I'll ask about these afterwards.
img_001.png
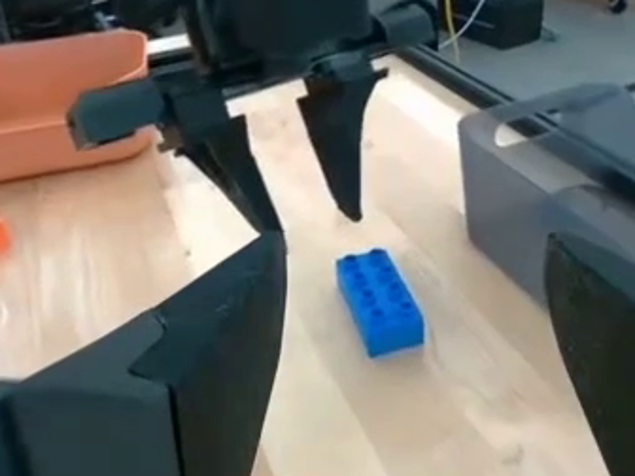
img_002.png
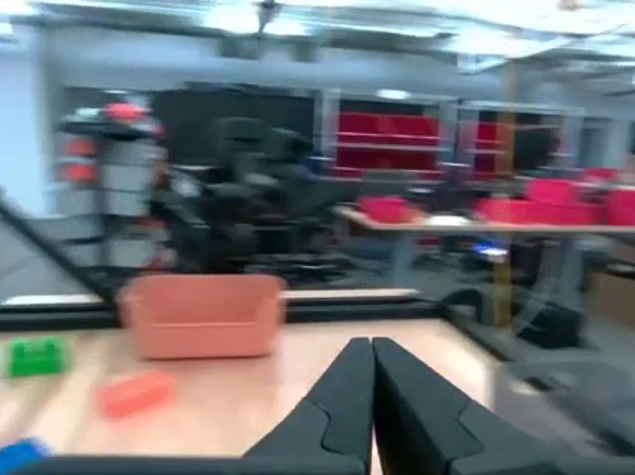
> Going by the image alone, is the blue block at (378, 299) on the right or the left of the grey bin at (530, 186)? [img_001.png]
left
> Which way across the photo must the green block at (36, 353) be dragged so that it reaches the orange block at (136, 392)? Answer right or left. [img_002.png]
right
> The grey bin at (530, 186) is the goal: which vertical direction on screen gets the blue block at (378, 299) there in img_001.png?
up
